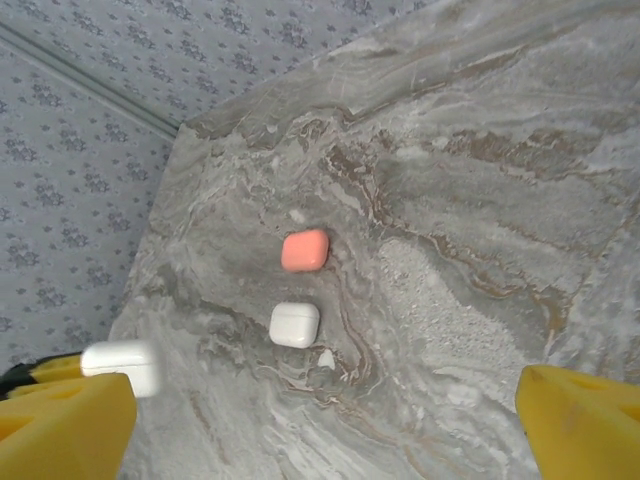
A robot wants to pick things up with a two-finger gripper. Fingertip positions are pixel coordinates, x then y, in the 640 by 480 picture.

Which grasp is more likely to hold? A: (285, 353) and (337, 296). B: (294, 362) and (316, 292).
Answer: B

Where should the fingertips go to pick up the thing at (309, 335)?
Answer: [[293, 358], [303, 295]]

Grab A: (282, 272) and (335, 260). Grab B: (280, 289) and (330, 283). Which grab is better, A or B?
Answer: A

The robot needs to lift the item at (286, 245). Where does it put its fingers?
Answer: [[305, 282], [312, 227]]

